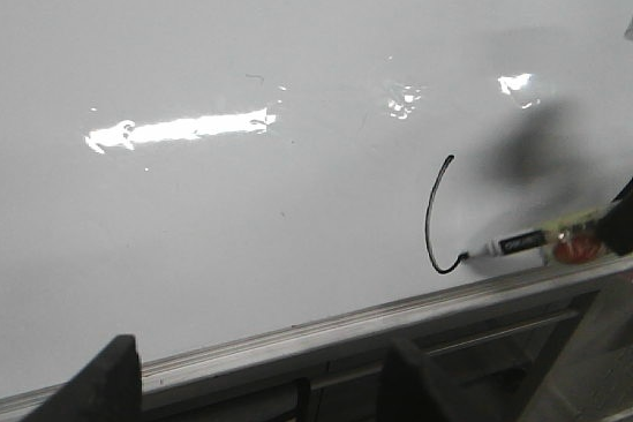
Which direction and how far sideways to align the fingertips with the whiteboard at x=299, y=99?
right by 25mm

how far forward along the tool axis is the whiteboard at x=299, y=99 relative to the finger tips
roughly 259mm

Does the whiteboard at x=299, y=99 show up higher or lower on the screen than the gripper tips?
higher

